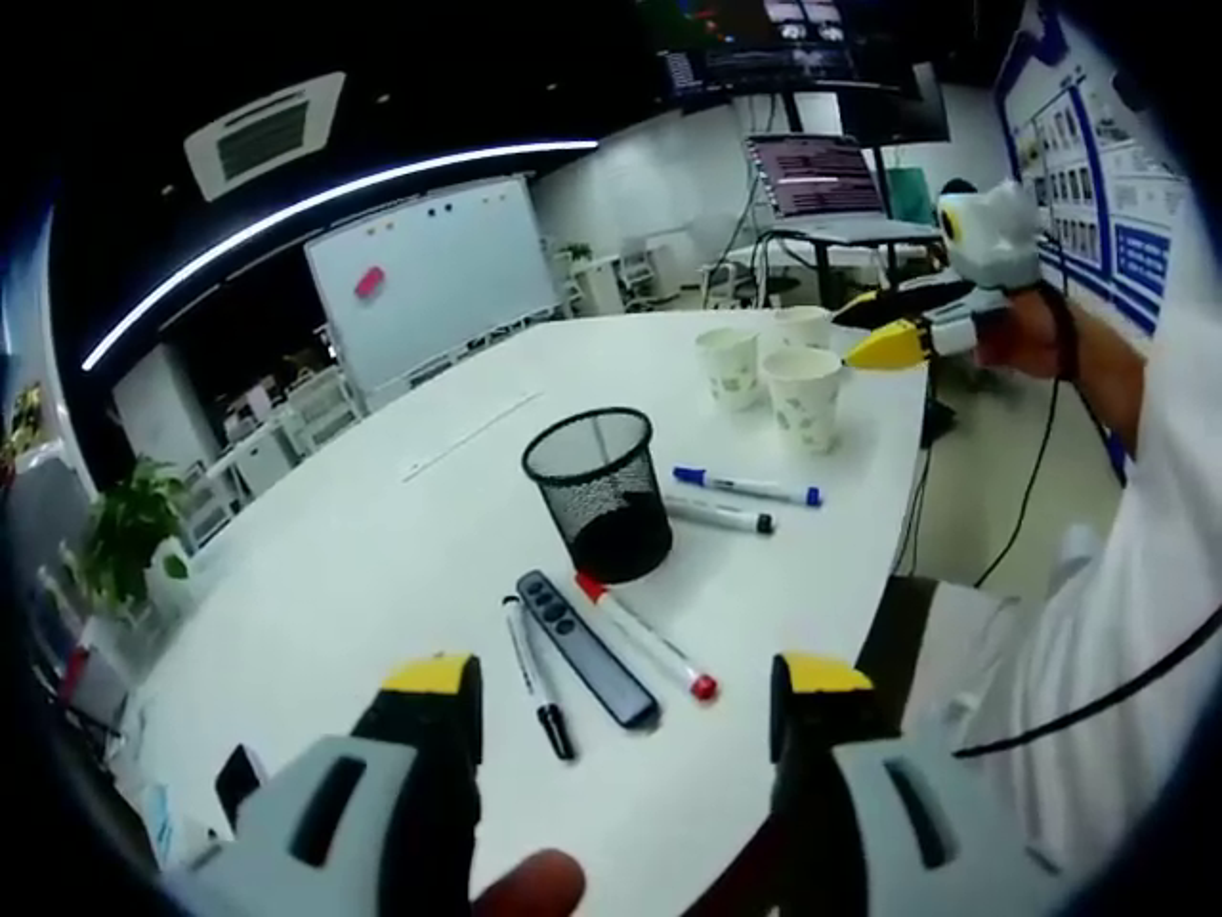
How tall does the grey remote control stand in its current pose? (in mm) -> Its top is 15 millimetres up.
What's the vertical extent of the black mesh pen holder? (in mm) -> I'd say 97 millimetres.
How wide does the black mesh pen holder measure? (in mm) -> Close to 69 millimetres.
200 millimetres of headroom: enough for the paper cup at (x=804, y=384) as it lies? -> Yes.
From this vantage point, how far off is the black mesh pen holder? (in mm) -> Approximately 227 millimetres.
